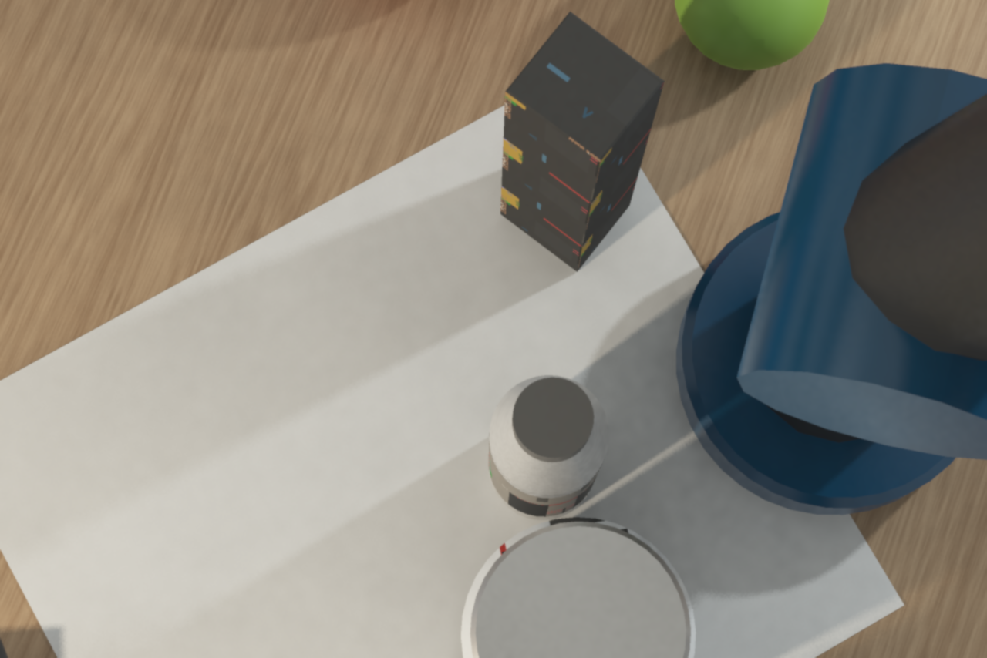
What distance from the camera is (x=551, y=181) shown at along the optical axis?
82.6cm

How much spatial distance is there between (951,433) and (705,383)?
18.5 centimetres

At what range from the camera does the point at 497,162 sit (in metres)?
0.94

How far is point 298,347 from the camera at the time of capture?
0.93 meters

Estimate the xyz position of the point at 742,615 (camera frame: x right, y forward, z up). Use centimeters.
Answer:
(10.7, 90.6, -12.3)

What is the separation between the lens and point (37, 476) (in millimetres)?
915

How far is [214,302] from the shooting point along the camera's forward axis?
3.053 feet

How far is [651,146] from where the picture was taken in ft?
3.10

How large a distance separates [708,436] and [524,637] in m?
0.15

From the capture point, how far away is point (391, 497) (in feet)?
3.00

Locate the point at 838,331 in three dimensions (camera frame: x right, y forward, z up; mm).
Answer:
(112, 685, -1)

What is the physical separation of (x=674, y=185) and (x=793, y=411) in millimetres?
210

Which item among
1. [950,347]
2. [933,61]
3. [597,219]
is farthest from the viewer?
[933,61]

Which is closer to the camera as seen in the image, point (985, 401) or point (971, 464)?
point (985, 401)

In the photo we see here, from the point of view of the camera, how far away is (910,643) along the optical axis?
0.91 m

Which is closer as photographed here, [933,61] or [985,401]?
[985,401]

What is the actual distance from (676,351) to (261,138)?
0.683 ft

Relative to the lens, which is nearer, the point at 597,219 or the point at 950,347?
the point at 950,347

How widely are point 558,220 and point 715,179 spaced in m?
0.10

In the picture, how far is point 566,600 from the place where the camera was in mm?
786

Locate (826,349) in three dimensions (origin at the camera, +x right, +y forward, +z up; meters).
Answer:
(0.108, 0.685, -0.007)

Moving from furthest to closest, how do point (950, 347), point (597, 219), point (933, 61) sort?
point (933, 61) → point (597, 219) → point (950, 347)

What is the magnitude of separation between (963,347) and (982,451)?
0.262 feet
